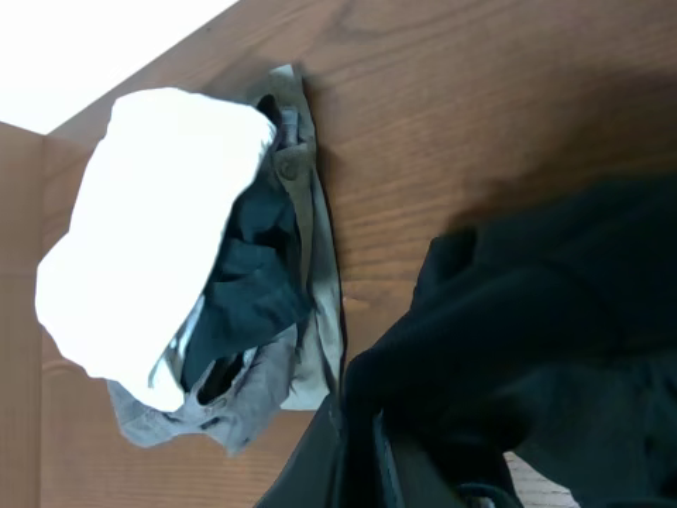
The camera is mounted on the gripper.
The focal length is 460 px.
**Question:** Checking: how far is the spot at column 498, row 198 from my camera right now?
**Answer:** around 31.6 centimeters

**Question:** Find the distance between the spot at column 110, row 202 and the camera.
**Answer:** around 33.0 centimeters

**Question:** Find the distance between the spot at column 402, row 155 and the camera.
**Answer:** around 36.3 centimeters

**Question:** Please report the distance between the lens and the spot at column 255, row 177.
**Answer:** around 31.5 centimeters

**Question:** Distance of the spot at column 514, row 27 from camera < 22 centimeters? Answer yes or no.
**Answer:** no

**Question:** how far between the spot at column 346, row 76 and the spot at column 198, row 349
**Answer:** around 25.9 centimeters

